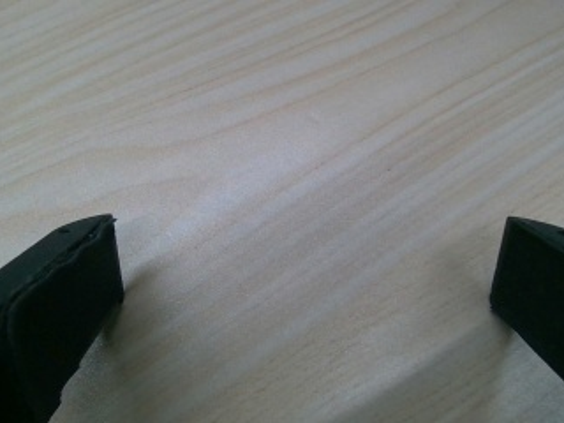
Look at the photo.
The depth of the spot at <117, 168> is 11.1 centimeters.
Looking through the camera, the spot at <326, 159> is about 11.4 centimeters away.
The z-distance from the camera to the spot at <233, 279> is 9.8 centimeters.
Comparing the spot at <131, 275> with the spot at <397, 106>, the object at greater depth is the spot at <397, 106>.
The distance between the lens and the spot at <131, 187> is 10.8 centimeters.
The depth of the spot at <427, 196> is 10.9 centimeters.
The segment joining the spot at <427, 196> and the spot at <117, 168> has a length of 9.0 centimeters.
The spot at <131, 187> lies at a distance from the spot at <397, 106> of about 8.6 centimeters.
